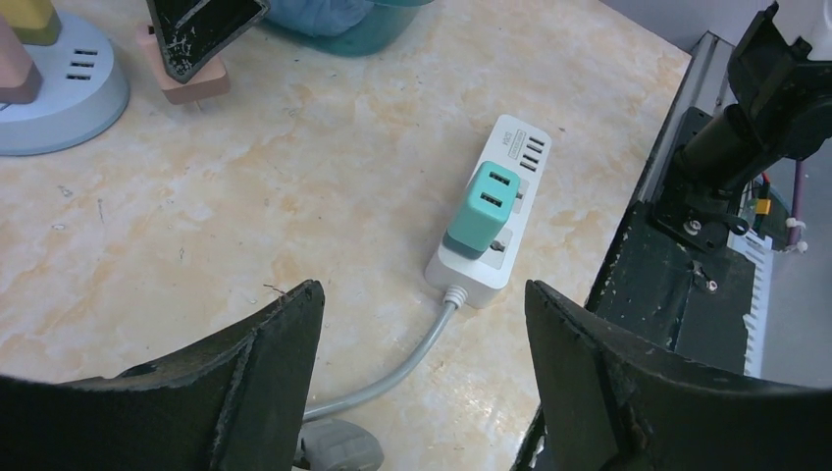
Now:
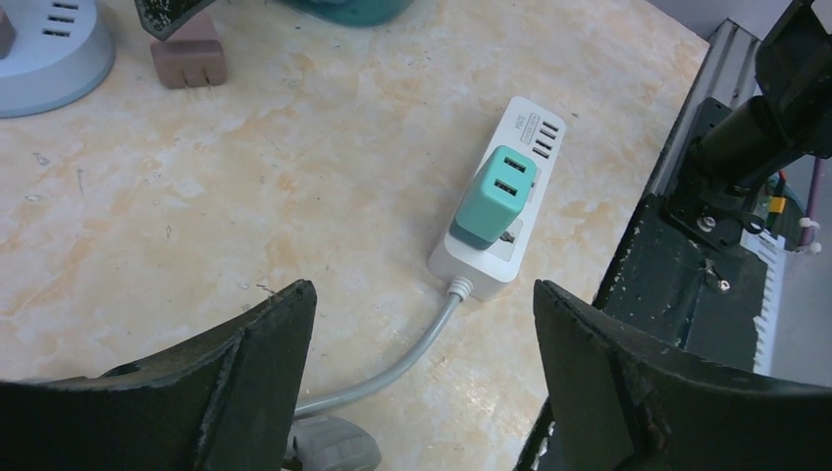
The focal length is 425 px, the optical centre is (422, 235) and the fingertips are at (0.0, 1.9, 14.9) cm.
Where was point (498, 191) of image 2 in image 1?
[484, 204]
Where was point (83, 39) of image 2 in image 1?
[102, 81]
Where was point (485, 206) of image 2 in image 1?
[472, 218]
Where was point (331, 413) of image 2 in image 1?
[335, 417]
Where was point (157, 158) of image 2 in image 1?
[170, 186]
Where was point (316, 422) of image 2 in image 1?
[322, 424]
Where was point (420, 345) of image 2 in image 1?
[419, 351]
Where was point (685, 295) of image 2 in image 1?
[674, 297]
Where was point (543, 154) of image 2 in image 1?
[530, 167]
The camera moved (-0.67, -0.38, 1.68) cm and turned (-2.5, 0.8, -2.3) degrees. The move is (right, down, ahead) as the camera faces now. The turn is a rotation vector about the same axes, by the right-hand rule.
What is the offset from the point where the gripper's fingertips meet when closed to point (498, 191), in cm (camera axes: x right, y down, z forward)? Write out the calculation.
In image 1: (484, 204)
Lens distortion: small
Corrected for the turn = (484, 204) rotated by (2.5, -0.8, 2.3) degrees = (480, 188)
Shift in x = 480 - 498 = -18 px
Pixels from centre = 480 - 422 = 58 px
Depth = (focal length * move right - pixels from centre * move ahead) / shift = (425 * (-0.67) - 58 * 1.68) / (-18) = (-284.75 - 97.44) / (-18) = -382.19 / (-18) = 21.2 cm
Right of the camera = (x - centre x) * depth / focal length = (498 - 422) * 21.2 / 425 = 3.8 cm
Down from the camera = (y - centre y) * depth / focal length = (191 - 235) * 21.2 / 425 = -2.2 cm
From the fingertips = (right, down, depth) - fingertips = (3.8, -2.2, 21.2) - (0.0, 1.9, 14.9) = (3.8, -4.1, 6.3) cm
Would the fingertips close on that exact spot? no
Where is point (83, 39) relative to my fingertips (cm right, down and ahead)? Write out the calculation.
In image 1: (102, 81)
Lens distortion: small
Corrected for the turn = (102, 81) rotated by (2.5, -0.8, 2.3) degrees = (94, 45)
Shift in x = 94 - 83 = 11 px
Pixels from centre = 94 - 422 = -328 px
Depth = (focal length * move right - pixels from centre * move ahead) / shift = (425 * (-0.67) - (-328) * 1.68) / 11 = (-284.75 - (-551.04)) / 11 = 266.29 / 11 = 24.2 cm
Right of the camera ≈ -19.6 cm
Down from the camera ≈ -11.3 cm
From the fingertips = (right, down, depth) - fingertips = (-19.6, -11.3, 24.2) - (0.0, 1.9, 14.9) = (-19.6, -13.2, 9.3) cm
Would the fingertips close on that exact spot? no
